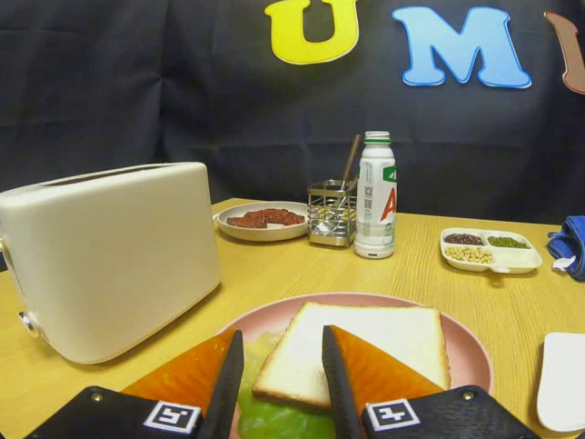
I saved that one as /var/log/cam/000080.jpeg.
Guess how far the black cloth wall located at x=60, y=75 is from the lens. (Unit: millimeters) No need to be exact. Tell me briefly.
The camera is 624 mm from the black cloth wall located at x=60, y=75.
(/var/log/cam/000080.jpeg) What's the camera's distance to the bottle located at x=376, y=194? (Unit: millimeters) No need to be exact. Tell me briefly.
The camera is 405 mm from the bottle located at x=376, y=194.
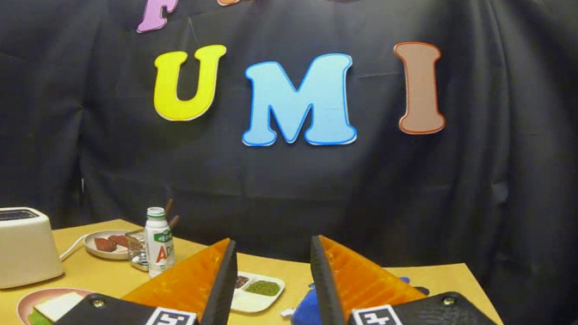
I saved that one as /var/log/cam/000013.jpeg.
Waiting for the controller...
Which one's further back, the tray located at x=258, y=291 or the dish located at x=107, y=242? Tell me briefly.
The farther one is the dish.
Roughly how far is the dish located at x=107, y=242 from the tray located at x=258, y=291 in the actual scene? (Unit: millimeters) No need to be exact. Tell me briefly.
That's roughly 484 mm.
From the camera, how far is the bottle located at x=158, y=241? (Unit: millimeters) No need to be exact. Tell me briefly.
The depth is 515 mm.
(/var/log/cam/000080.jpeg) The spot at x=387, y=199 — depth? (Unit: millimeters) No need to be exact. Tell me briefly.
Roughly 405 mm.
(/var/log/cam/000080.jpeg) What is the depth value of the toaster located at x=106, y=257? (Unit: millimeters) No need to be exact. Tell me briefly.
199 mm or so.
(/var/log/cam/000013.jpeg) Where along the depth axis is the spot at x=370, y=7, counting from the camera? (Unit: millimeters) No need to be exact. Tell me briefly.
744 mm or so.
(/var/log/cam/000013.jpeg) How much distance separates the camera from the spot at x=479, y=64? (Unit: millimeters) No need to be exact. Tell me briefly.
The spot at x=479, y=64 sits about 656 mm away.
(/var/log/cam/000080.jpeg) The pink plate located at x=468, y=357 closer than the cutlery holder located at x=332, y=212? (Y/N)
Y.
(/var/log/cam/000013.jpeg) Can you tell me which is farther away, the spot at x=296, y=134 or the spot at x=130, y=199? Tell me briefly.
I'd go with the spot at x=130, y=199.
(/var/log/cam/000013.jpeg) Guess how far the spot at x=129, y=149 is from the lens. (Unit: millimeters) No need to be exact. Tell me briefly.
The spot at x=129, y=149 sits about 1005 mm away.
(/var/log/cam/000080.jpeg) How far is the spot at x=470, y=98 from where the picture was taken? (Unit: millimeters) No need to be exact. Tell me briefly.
Roughly 591 mm from the viewpoint.
